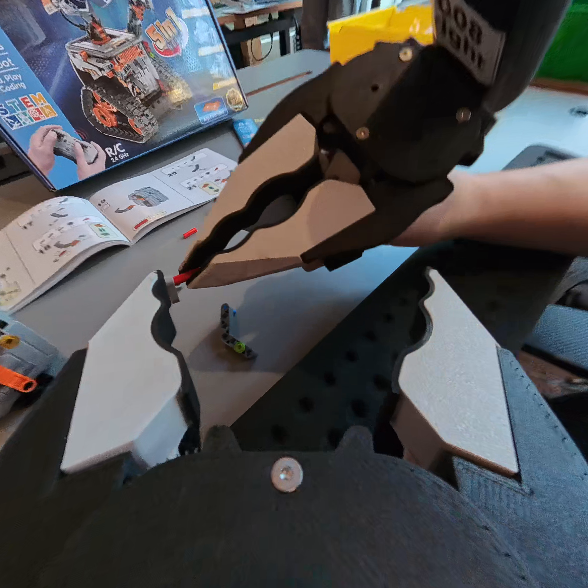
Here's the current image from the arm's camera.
the bent dark-grey beam located at column 232, row 333 depth from viewpoint (centimeters)	21.9
the grey table located at column 286, row 313 distance from viewpoint (centimeters)	23.0
point column 19, row 313-the toy-robot box located at column 95, row 69 closer to camera	point column 19, row 313
the open instruction booklet located at column 95, row 218 depth (centimeters)	30.2
range the bent dark-grey beam located at column 232, row 333 to point column 428, row 242 (centimeters)	16.7
closer to camera (point column 384, row 3 vs point column 155, row 141)	point column 155, row 141
spatial distance the grey table located at column 286, row 313 to the toy-robot box located at column 95, row 69 (centimeters)	38.2
